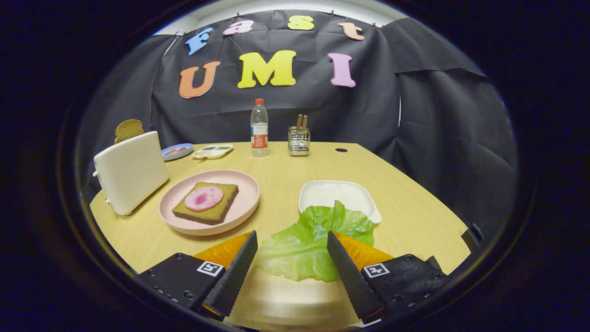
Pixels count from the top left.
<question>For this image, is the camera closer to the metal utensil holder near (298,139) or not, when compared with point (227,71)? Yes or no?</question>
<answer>Yes</answer>
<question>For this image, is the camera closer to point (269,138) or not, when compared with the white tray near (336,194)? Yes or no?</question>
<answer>No</answer>
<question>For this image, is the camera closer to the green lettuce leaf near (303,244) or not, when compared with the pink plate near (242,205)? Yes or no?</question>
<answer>Yes</answer>
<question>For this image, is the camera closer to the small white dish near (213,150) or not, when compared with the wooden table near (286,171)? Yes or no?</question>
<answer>No</answer>
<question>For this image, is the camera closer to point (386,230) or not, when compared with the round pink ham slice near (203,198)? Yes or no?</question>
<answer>Yes</answer>
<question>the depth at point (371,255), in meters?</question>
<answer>0.084 m</answer>
